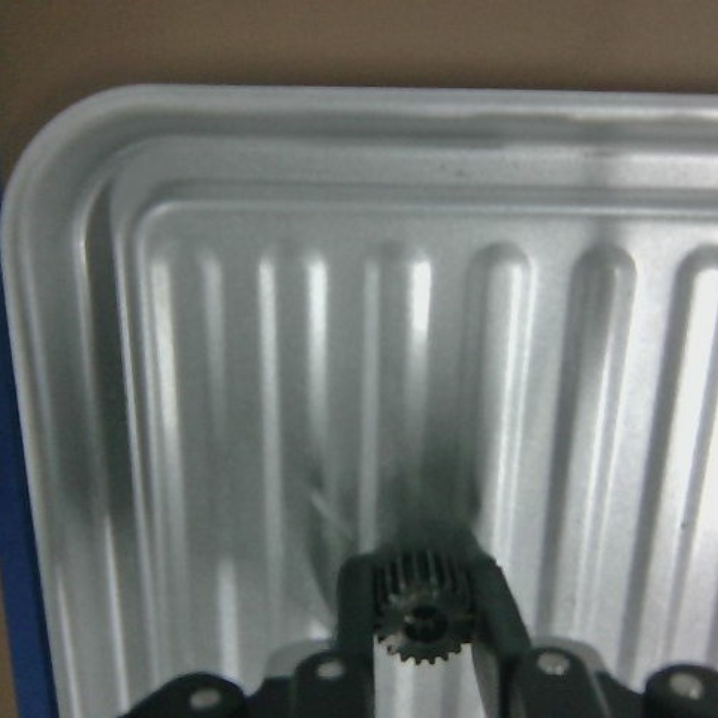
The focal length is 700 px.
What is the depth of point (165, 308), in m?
0.143
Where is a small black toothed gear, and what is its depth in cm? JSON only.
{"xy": [421, 590], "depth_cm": 14.3}
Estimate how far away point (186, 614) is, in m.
0.163
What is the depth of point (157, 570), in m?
0.160
